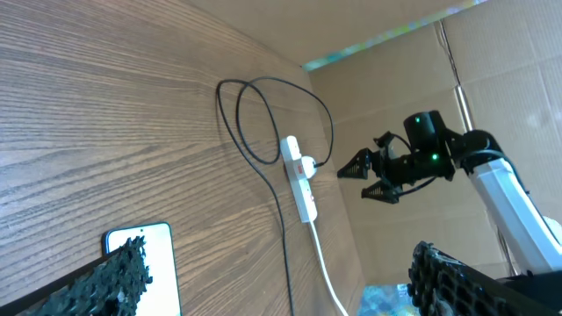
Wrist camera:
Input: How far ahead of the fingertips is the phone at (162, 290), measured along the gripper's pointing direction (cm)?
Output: Something like 13.9 cm.
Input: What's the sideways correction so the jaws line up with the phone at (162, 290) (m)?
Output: 0.126 m to the left, approximately.
